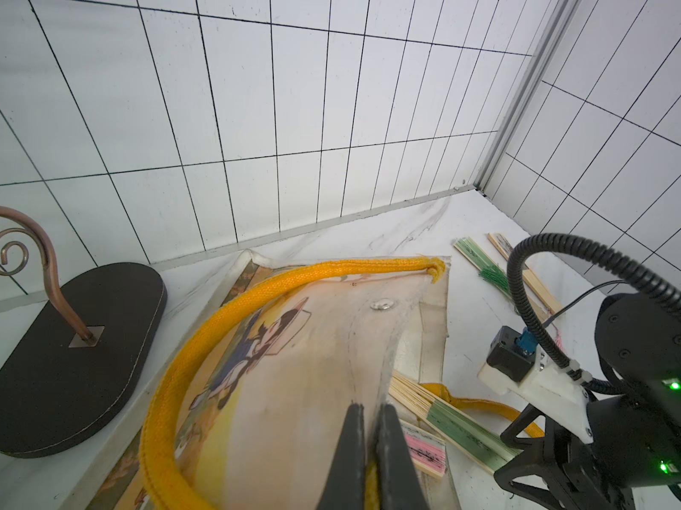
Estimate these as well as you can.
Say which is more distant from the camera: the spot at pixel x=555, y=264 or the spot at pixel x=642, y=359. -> It would be the spot at pixel x=555, y=264.
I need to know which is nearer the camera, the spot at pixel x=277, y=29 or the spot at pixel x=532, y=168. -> The spot at pixel x=277, y=29 is nearer the lens.
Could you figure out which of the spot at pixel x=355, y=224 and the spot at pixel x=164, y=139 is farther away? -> That's the spot at pixel x=355, y=224.
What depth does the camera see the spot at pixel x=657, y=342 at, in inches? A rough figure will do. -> It's roughly 6 inches from the lens.
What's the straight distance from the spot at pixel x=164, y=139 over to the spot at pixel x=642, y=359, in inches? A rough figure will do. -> 19 inches or so.
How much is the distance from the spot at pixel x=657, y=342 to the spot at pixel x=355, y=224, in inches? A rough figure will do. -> Roughly 18 inches.
